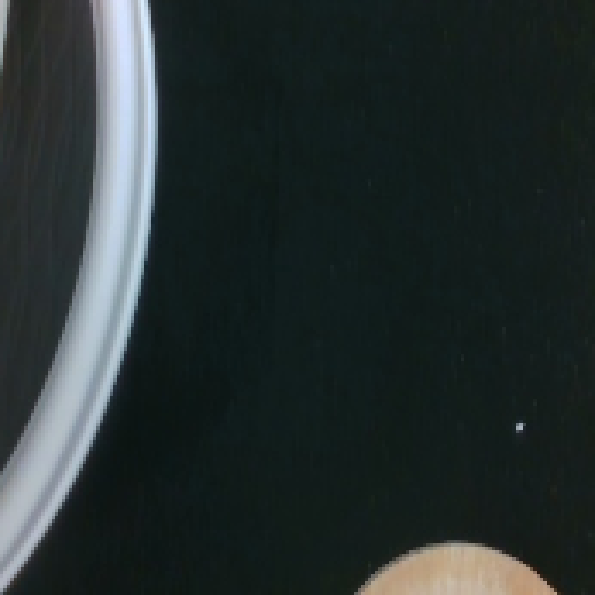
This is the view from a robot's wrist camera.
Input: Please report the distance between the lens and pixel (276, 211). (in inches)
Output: 12.8 in
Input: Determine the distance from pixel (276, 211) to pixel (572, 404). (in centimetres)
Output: 12.3 cm
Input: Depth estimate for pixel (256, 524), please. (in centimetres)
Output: 32.0 cm
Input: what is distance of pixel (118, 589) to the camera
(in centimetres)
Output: 31.8 cm
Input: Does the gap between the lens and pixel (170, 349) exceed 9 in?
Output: yes
